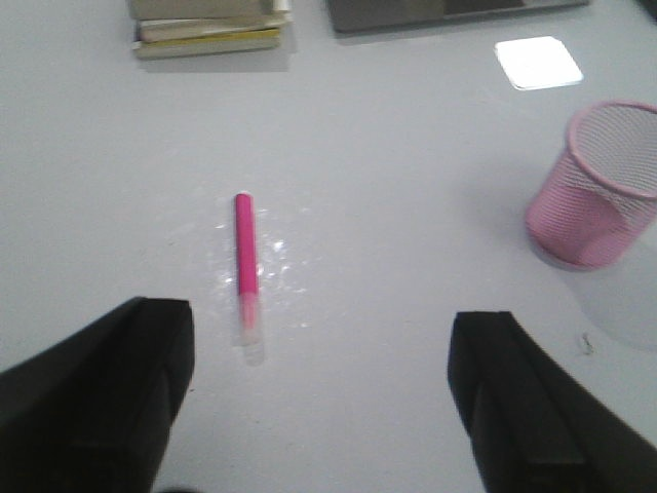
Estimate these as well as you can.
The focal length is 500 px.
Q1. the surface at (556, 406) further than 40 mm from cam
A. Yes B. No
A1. A. Yes

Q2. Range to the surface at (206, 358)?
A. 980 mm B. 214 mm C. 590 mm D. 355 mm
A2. D. 355 mm

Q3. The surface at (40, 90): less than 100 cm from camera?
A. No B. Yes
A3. B. Yes

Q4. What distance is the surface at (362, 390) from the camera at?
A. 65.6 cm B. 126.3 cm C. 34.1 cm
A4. C. 34.1 cm

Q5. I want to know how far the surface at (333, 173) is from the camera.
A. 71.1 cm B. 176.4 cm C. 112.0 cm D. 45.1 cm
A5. D. 45.1 cm

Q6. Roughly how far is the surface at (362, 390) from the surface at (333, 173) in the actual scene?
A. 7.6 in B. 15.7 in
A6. A. 7.6 in

